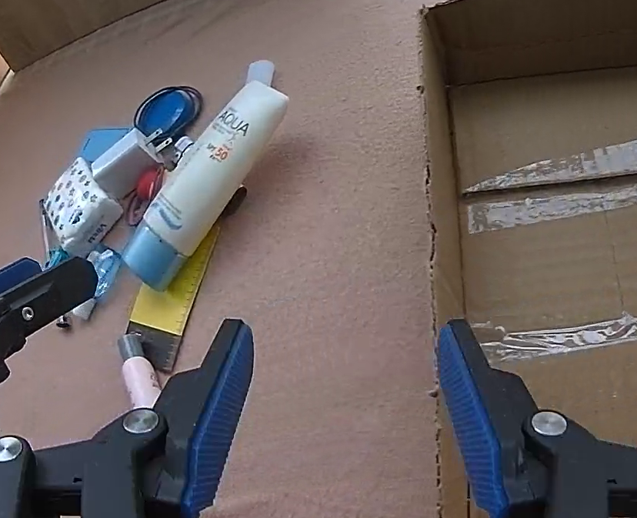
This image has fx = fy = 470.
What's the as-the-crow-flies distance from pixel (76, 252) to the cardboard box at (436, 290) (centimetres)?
27.8
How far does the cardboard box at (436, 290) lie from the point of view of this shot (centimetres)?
16.5
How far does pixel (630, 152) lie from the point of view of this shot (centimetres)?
20.8
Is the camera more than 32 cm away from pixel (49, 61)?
Yes.
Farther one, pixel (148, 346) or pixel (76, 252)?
pixel (76, 252)
